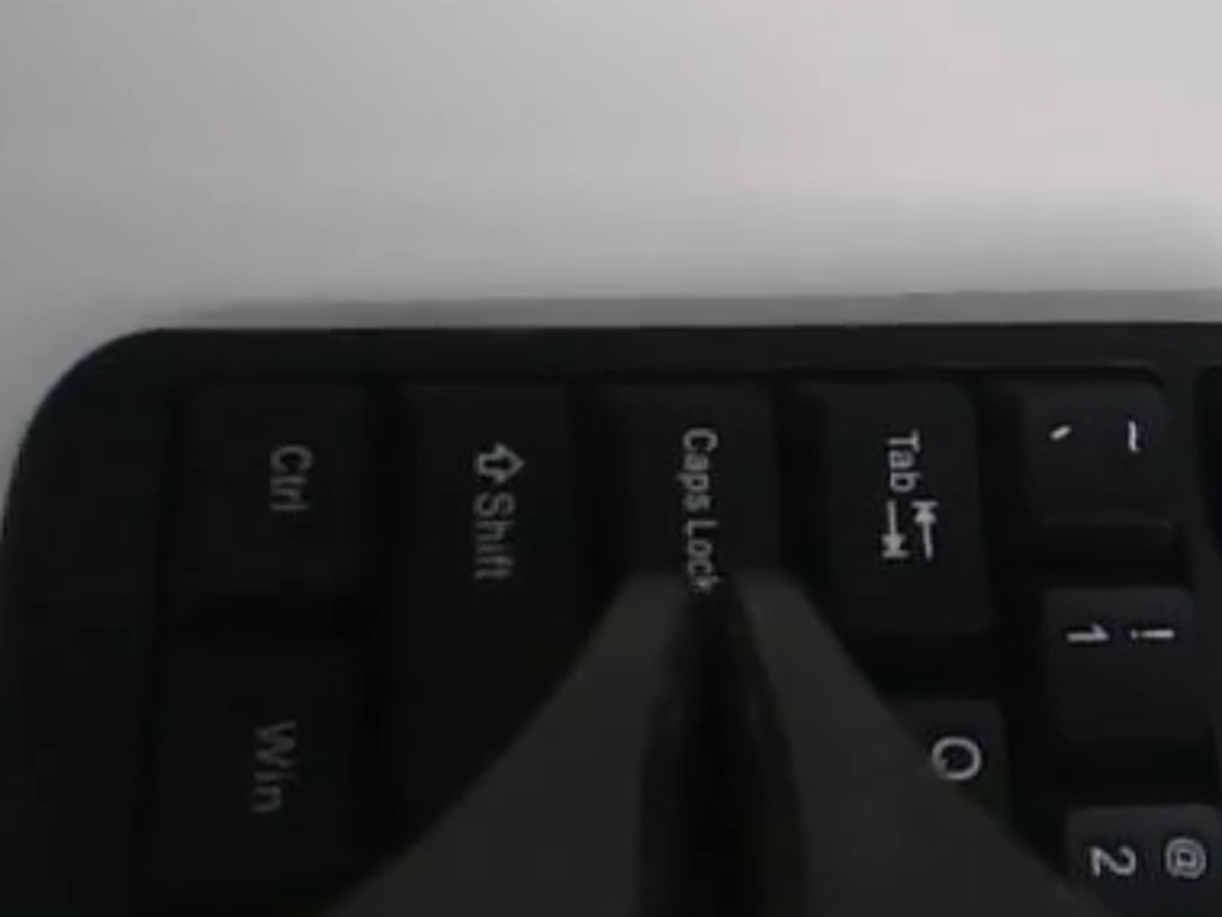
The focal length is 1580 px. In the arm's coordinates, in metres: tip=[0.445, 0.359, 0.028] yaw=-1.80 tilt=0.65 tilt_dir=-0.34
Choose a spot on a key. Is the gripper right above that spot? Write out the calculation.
Key: at (895, 500)
Spot straight below the gripper: (660, 774)
Gap right in the picture ≈ 0.019 m
Gap up in the picture ≈ 0.024 m
Picture right, in the arm's axes = (cos(yaw), sin(yaw)) = (cos(-1.80), sin(-1.80)) = (-0.227, -0.974)
Picture up, in the arm's axes = (-sin(yaw), cos(yaw)) = (0.974, -0.227)
Move = gap right · picture right + gap up · picture up = 0.019 · (-0.227, -0.974) + 0.024 · (0.974, -0.227) = (0.019, -0.024) m
Target = tip + move = (0.445, 0.359) + (0.019, -0.024) = (0.464, 0.335) m
Distance to move = √(0.019² + (-0.024)²) = 0.031 m
Lined up (within 0.02 m)? 0.031 ≥ 0.02, so no
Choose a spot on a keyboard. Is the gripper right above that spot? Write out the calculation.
Keyboard: at (1159, 580)
Spot straight below the gripper: (660, 774)
Gap right in the picture ≈ 0.044 m
Gap up in the picture ≈ 0.017 m
Picture right, in the arm's axes = (cos(yaw), sin(yaw)) = (cos(-1.80), sin(-1.80)) = (-0.227, -0.974)
Picture up, in the arm's axes = (-sin(yaw), cos(yaw)) = (0.974, -0.227)
Move = gap right · picture right + gap up · picture up = 0.044 · (-0.227, -0.974) + 0.017 · (0.974, -0.227) = (0.007, -0.047) m
Target = tip + move = (0.445, 0.359) + (0.007, -0.047) = (0.452, 0.312) m
Distance to move = √(0.007² + (-0.047)²) = 0.048 m
Lined up (within 0.02 m)? 0.048 ≥ 0.02, so no
